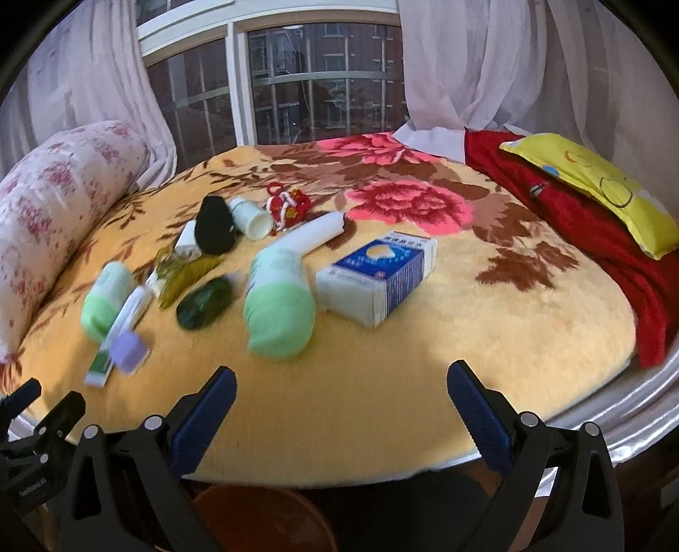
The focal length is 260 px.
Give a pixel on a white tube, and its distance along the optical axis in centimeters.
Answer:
(314, 234), 28.4 centimeters

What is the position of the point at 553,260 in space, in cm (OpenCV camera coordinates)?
(27.4, -4.3, 25.4)

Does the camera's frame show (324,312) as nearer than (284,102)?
Yes

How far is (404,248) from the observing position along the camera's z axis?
0.220 m

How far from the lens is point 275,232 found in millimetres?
333

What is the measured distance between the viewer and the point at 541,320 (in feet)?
0.555

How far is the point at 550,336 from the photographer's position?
15.7 centimetres

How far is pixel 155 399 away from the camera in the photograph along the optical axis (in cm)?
13.7

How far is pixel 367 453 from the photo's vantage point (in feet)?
0.424

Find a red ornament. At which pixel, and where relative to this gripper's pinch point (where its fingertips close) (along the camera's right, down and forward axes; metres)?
[289,206], offset (-0.069, -0.151, 0.193)

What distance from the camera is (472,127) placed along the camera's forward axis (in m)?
0.522

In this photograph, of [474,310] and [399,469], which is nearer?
[399,469]

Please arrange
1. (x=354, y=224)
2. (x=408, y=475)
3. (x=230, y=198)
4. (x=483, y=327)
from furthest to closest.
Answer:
(x=230, y=198)
(x=354, y=224)
(x=483, y=327)
(x=408, y=475)

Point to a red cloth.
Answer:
(594,238)

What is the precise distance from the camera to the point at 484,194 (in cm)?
41.6

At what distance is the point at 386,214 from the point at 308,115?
549 mm

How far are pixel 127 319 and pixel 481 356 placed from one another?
29.4cm

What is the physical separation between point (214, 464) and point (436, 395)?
0.479 feet

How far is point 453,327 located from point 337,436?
0.361 feet

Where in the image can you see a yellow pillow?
(594,183)

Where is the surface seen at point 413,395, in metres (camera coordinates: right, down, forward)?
(0.043, 0.061, 0.145)
